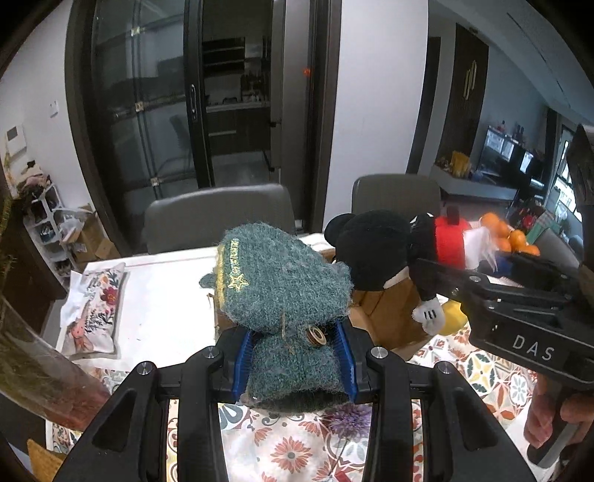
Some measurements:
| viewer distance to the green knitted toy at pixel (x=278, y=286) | 10.5 cm |
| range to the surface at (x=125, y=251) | 139.6 cm |
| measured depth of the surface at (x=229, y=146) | 280.8 cm |
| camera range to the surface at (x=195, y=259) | 48.2 cm |
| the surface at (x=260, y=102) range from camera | 253.8 cm |
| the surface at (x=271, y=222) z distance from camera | 53.3 cm |
